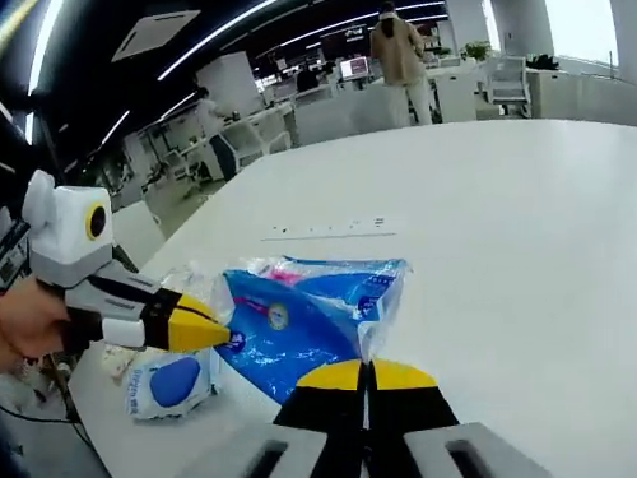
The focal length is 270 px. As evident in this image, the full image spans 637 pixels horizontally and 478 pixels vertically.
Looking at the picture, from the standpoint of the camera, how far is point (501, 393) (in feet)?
0.566

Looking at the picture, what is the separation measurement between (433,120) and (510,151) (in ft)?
8.193

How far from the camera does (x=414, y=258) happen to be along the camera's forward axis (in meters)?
0.358

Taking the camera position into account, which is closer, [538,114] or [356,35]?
[538,114]

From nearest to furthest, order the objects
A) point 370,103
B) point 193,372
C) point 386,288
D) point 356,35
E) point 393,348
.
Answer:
point 386,288
point 393,348
point 193,372
point 370,103
point 356,35

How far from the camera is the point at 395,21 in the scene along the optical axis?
1775 millimetres

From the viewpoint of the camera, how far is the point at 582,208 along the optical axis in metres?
0.282

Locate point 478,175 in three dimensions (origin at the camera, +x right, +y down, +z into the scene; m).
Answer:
(0.322, -0.133, 0.468)

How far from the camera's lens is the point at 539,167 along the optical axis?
0.410 m

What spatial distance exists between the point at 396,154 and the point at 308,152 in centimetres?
39.9

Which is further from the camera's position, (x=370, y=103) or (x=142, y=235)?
(x=142, y=235)

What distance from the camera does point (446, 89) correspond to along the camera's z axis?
233.6 cm

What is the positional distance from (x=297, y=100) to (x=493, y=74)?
2.148 metres

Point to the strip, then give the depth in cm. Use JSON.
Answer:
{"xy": [328, 227], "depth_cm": 50.2}

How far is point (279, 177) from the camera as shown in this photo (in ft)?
2.769

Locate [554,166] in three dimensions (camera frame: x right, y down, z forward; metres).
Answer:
(0.499, -0.162, 0.395)

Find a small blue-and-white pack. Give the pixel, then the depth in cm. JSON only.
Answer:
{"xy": [168, 381], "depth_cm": 31.1}

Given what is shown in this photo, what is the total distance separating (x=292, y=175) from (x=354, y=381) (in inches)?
30.68

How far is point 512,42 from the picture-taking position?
3065 mm
